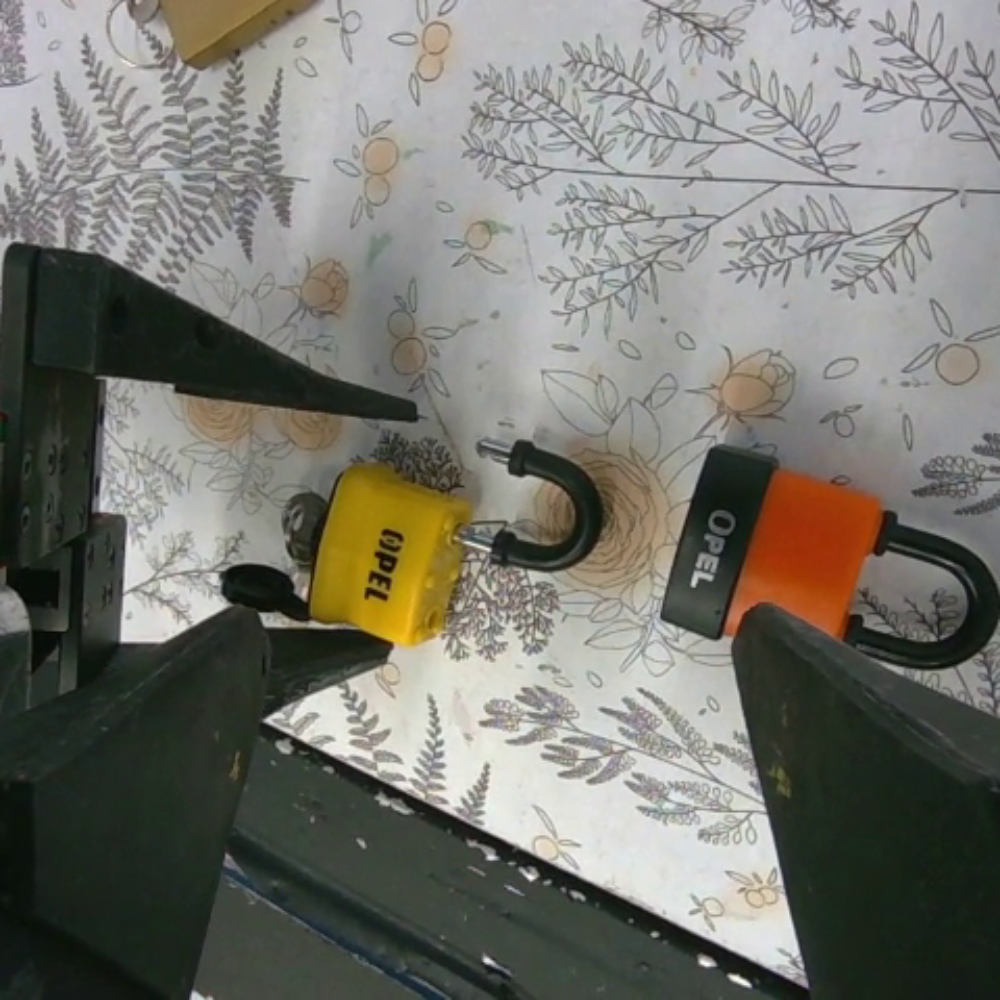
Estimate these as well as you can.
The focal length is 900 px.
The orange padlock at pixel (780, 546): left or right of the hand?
right

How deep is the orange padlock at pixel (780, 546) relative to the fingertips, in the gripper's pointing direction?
0.046 metres

